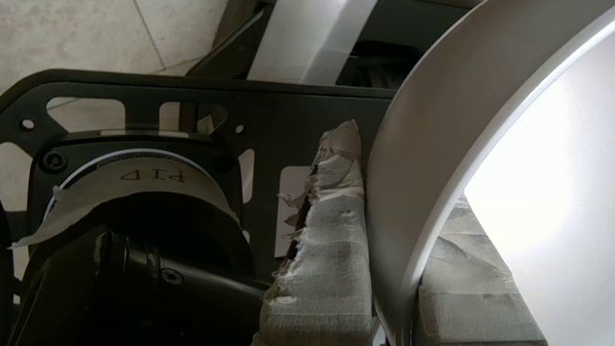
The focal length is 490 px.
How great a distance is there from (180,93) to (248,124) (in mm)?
36

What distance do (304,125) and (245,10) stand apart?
255 mm

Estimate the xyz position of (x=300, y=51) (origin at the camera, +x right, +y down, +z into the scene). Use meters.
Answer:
(-0.005, -0.112, 0.453)

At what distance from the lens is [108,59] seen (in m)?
0.623

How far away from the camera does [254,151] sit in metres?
0.258

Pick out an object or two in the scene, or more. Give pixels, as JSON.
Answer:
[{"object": "bowl", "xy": [607, 181]}]

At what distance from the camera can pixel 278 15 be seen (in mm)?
443

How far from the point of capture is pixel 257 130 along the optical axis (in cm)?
25.4

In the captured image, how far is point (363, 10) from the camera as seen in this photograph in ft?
1.441

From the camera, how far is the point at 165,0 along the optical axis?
61.0 cm

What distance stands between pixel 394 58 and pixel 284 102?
1.005ft

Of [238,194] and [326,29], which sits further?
[326,29]

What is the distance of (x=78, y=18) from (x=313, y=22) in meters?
0.316

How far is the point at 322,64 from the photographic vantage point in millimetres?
457

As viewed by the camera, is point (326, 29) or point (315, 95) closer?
point (315, 95)

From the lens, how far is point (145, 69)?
64.5 centimetres

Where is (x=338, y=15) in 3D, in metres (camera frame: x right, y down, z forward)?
(0.029, -0.141, 0.439)
